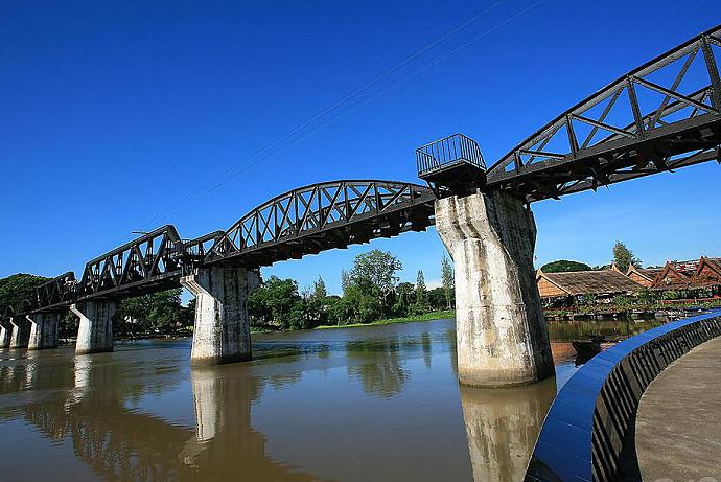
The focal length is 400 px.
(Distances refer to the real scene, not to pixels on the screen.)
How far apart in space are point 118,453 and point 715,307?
48.3 metres

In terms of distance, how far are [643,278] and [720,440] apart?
73.5 metres

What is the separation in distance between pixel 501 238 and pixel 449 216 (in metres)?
2.32

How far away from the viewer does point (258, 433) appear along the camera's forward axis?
1208 cm

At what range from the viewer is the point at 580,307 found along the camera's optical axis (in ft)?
181

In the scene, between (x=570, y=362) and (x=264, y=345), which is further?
(x=264, y=345)

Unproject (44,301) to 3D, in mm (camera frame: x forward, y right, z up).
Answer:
(69250, -56573, -10876)

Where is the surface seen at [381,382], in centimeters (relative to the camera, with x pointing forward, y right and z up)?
(1957, 98, -680)

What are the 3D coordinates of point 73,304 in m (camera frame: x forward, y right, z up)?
(55.80, -41.21, -9.18)

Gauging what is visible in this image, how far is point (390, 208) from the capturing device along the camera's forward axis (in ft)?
71.0

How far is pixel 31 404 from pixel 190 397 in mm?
8073

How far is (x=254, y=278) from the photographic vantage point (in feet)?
118

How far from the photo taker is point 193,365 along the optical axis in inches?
1199

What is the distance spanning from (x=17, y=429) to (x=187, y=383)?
32.2ft

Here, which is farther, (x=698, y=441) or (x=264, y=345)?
(x=264, y=345)

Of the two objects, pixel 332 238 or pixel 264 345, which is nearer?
pixel 332 238

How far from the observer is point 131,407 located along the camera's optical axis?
1692cm

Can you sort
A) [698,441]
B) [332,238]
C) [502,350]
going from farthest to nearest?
[332,238], [502,350], [698,441]

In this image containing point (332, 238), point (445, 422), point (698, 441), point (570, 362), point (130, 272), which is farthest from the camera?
point (130, 272)

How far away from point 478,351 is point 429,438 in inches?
264

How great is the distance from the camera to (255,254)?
104 feet

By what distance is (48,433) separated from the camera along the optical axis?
13.1 m

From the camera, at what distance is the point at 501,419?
1187 centimetres
